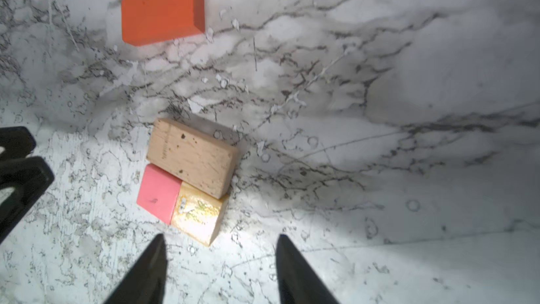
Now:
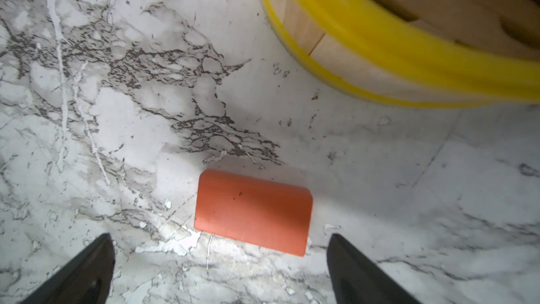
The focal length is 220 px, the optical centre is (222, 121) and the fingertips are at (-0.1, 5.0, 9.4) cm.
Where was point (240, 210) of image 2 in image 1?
[149, 11]
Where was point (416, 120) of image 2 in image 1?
out of view
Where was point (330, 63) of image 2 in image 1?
out of view
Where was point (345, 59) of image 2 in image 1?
out of view
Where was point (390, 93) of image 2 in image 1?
out of view
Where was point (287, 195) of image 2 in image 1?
out of view
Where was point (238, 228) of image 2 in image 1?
[149, 27]
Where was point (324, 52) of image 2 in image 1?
out of view
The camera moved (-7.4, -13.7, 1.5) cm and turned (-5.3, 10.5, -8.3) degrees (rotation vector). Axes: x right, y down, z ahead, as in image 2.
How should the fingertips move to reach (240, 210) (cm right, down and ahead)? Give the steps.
In image 1: (149, 11)
Lens distortion: small
With the camera's turn undone = (149, 11) rotated by (5.3, -10.5, 8.3) degrees = (116, -40)
Parallax in y = -40 − 210 = -250 px
Pixels from centre = -40 − 121 = -161 px
Depth = (focal length × move down − pixels from centre × move ahead) / parallax = (220 × (-13.7) − (-161) × 1.5) / (-250) = (-3014 − (-241.5)) / (-250) = -2772.5 / (-250) = 11.1 cm
Right of the camera ≈ 0.9 cm
Down from the camera ≈ 4.2 cm
From the fingertips = (right, down, depth) − fingertips = (0.9, 4.2, 11.1) − (-0.1, 5.0, 9.4) = (1.0, -0.8, 1.7) cm
Is that point where the fingertips would close? no
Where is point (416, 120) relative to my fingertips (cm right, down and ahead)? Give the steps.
In image 1: out of view, so can't triangulate
Depth by eye ≈ 11.1 cm
Right of the camera = (x − centre x) × depth / focal length = (416 − 222) × 11.1 / 220 = 9.8 cm
Down from the camera = (y − centre y) × depth / focal length = (120 − 121) × 11.1 / 220 = -0.1 cm
From the fingertips = (right, down, depth) − fingertips = (9.8, -0.1, 11.1) − (-0.1, 5.0, 9.4) = (9.9, -5.1, 1.7) cm
Is that point where the fingertips would close? no
